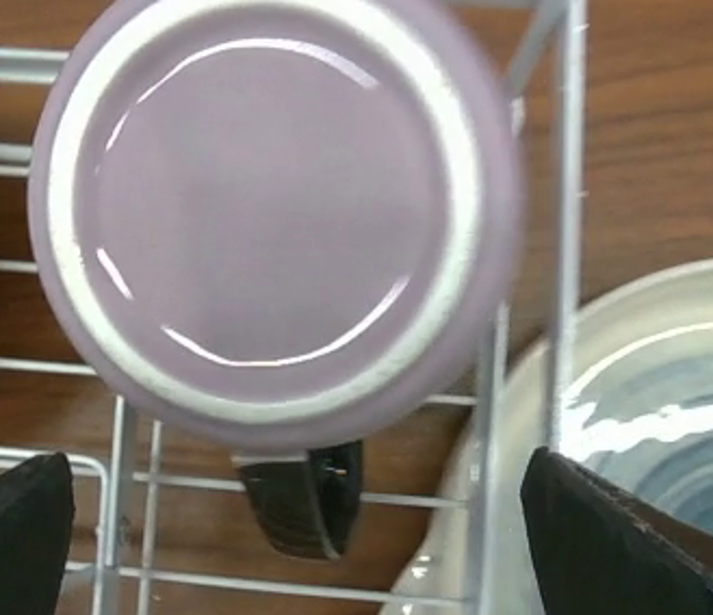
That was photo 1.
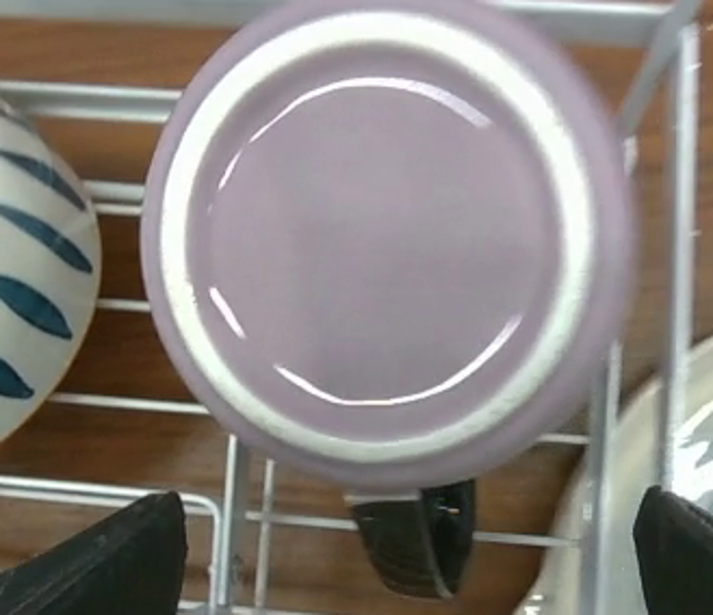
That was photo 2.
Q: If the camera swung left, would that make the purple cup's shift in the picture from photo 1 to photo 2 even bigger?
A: Yes
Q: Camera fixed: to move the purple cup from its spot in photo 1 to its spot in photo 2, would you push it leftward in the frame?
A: No
